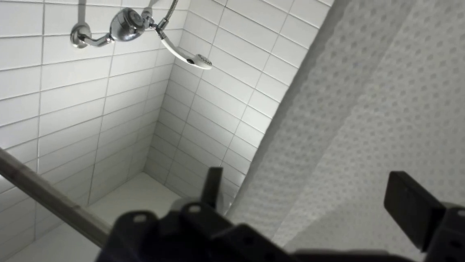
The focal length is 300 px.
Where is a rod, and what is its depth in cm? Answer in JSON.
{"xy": [50, 196], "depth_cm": 35.8}
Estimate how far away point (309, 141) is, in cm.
20.6
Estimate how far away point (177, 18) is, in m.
1.135
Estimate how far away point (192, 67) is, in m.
1.243
